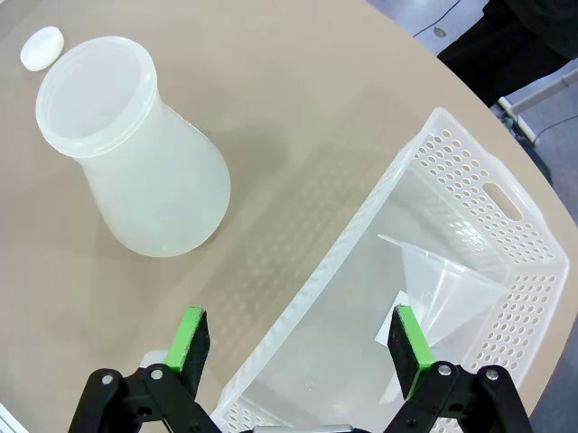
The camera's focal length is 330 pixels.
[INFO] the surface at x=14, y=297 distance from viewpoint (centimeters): 22
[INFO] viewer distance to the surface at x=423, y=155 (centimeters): 28
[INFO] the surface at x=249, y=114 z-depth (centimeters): 27
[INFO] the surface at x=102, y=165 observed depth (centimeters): 11
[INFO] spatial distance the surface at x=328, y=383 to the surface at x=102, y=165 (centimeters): 24
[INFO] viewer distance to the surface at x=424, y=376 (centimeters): 9
